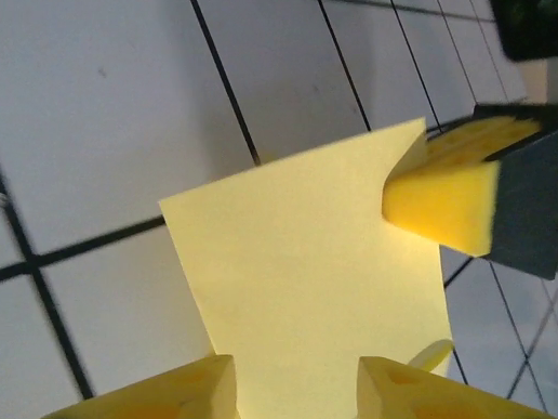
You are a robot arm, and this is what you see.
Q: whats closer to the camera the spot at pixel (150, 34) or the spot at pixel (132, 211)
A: The spot at pixel (132, 211) is nearer the lens.
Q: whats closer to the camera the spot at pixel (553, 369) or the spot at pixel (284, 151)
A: The spot at pixel (284, 151) is nearer the lens.
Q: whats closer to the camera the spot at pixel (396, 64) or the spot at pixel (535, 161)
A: The spot at pixel (535, 161) is nearer the lens.
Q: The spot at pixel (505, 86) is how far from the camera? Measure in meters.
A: Approximately 0.486m.
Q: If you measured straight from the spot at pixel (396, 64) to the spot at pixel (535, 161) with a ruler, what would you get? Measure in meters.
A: Close to 0.193m.
